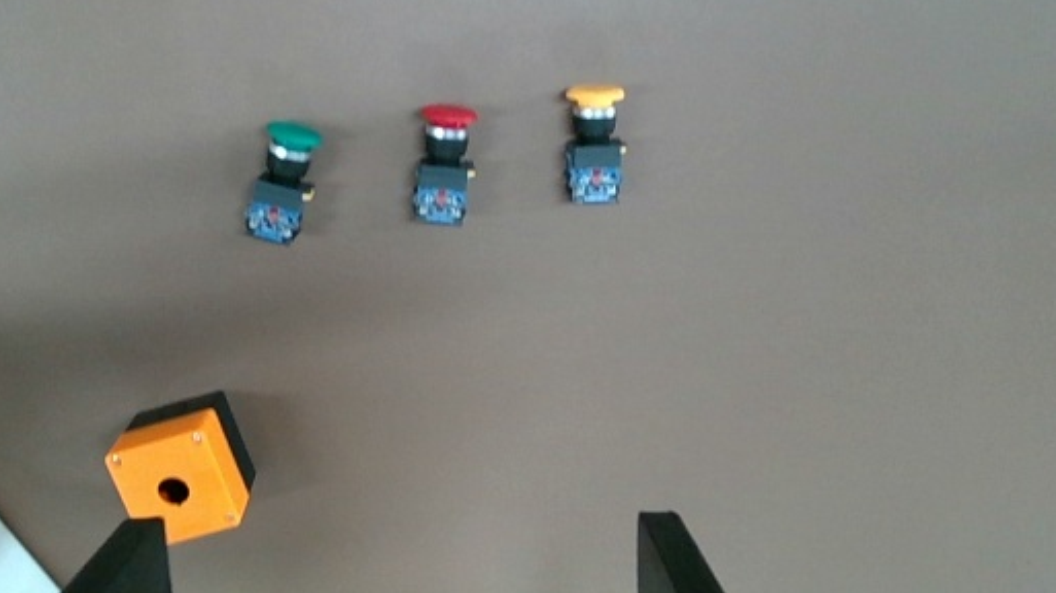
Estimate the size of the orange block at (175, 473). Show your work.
Actual span: about 8.8 cm
Edges: (120, 492), (245, 451)
Span in pixels = sqrt((245 - 120)^2 + (492 - 451)^2) = 132 px
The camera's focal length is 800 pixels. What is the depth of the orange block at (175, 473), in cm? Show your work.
Distance from the camera = focal length * actual span / span in pixels = 800 * 8.8 / 132 = 53.3 cm
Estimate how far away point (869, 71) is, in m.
0.557
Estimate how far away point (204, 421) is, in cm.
55.2
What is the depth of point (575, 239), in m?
0.579
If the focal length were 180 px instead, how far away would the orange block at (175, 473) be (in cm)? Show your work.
Distance from the camera = focal length * actual span / span in pixels = 180 * 8.8 / 132 = 12.0 cm
